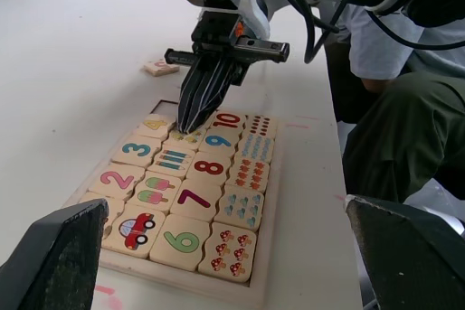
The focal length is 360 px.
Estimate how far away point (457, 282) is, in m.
0.061
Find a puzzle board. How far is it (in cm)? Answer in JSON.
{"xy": [191, 221], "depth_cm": 22.1}
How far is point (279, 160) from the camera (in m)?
0.284
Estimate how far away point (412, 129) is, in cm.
75.2
